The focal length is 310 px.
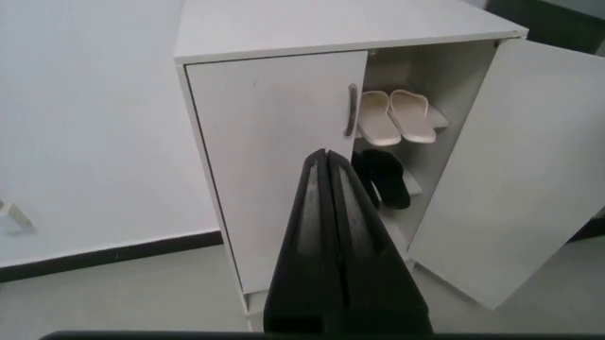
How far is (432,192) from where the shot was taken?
0.816 meters

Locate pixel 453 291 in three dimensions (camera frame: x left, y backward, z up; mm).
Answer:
(-541, -1087, -418)

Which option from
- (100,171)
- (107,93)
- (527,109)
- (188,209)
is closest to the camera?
(527,109)

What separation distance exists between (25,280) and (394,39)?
54.21 inches

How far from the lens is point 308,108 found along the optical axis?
518mm

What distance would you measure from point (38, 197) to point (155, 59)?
1.852ft

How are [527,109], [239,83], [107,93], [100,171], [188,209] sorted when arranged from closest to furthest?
1. [239,83]
2. [527,109]
3. [107,93]
4. [100,171]
5. [188,209]

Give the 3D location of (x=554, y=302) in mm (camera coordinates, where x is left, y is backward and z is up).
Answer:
(-887, -1067, -452)

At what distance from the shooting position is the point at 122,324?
3.037 feet

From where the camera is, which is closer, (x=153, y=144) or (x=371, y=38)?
(x=371, y=38)

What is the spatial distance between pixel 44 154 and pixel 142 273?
51.3 centimetres

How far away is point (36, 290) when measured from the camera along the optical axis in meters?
1.048

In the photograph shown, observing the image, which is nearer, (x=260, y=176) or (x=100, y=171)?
(x=260, y=176)

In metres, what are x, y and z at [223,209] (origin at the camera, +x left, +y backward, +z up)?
(0.156, -0.627, -0.072)

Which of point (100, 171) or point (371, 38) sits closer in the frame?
point (371, 38)

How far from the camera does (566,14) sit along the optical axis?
62.2 cm

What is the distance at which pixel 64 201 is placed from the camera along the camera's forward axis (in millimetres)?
911

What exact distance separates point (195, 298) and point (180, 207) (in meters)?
0.316

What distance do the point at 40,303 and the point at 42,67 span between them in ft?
2.653

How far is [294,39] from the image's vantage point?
0.460 meters

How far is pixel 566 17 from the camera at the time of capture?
62.2 centimetres

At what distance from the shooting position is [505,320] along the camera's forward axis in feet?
3.340

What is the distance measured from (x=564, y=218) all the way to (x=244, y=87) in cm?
66.2
